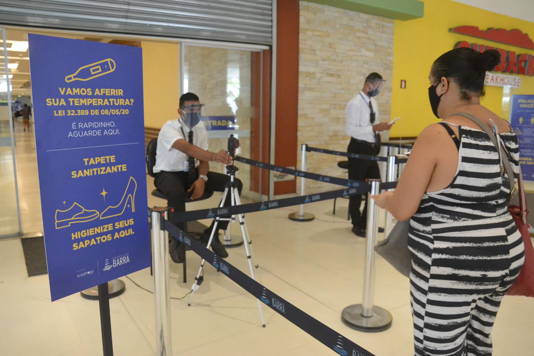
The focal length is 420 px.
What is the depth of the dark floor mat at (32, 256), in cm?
402.0
